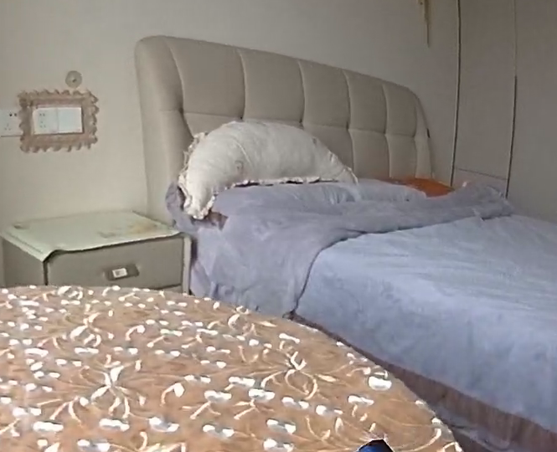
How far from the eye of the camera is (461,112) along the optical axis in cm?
351.6

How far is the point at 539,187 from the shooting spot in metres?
3.145

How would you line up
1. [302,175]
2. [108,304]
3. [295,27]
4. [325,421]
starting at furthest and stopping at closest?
[295,27] > [302,175] > [108,304] > [325,421]

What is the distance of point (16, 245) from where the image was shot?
1.323m

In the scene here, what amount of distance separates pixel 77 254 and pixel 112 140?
1.773 ft

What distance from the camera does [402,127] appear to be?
276.4 cm

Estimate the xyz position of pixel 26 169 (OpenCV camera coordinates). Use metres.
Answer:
(-0.769, -0.196, 1.465)

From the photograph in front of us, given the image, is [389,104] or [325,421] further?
[389,104]

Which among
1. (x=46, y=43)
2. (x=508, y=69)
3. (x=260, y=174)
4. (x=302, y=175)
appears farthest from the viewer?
(x=508, y=69)

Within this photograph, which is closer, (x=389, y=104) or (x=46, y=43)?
(x=46, y=43)

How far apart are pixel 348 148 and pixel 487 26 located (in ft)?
5.983

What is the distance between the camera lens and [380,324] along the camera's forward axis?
3.678 feet

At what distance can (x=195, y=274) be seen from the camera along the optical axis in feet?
5.010

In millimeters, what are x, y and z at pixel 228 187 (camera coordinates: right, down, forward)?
(-154, -121, 1604)

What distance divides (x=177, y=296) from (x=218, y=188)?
89.1 centimetres

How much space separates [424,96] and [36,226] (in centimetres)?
250.3

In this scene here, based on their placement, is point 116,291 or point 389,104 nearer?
point 116,291

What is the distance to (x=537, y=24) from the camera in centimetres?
299.7

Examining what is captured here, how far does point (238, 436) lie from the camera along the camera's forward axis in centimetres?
40.8

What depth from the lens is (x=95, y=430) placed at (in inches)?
14.96

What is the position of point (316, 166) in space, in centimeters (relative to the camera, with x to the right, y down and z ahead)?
(14.7, -22.2, 194.0)

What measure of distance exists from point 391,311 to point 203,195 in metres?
0.691

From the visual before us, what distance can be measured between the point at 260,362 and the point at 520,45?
11.171 ft
